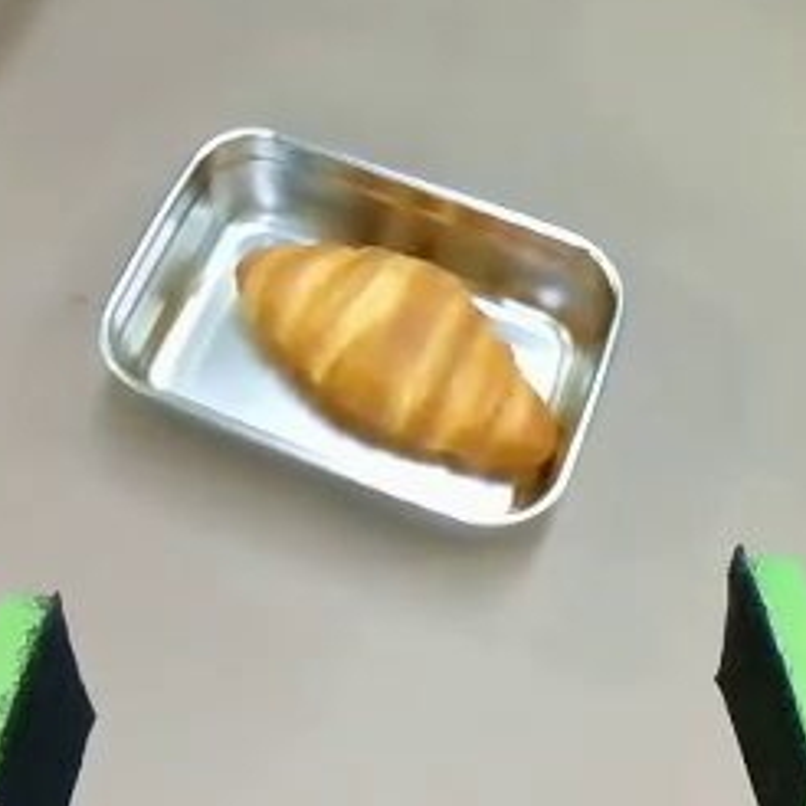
Question: What would you say the width of the croissant located at (378, 335) is? Tell me briefly.
Answer: 7.3 centimeters

Question: Say the depth of the croissant located at (378, 335). Answer in a sentence.
Answer: It's about 46.0 centimeters away.

Question: The croissant located at (378, 335) — real length? Tell me briefly.
Answer: Maybe 13.4 centimeters.

